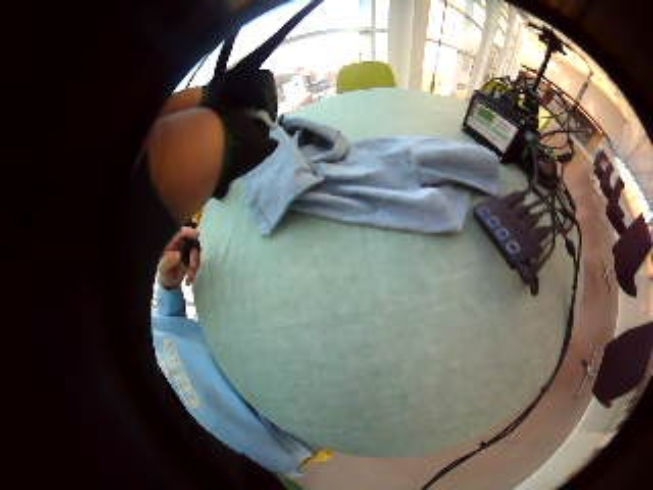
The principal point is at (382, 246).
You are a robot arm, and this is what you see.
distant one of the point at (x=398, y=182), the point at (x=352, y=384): the point at (x=398, y=182)
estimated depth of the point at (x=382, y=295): 159 millimeters
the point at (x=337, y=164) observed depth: 198 millimeters
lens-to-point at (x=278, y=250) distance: 183 millimeters
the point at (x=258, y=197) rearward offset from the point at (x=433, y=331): 26 millimeters
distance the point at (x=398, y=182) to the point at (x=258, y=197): 181 millimeters
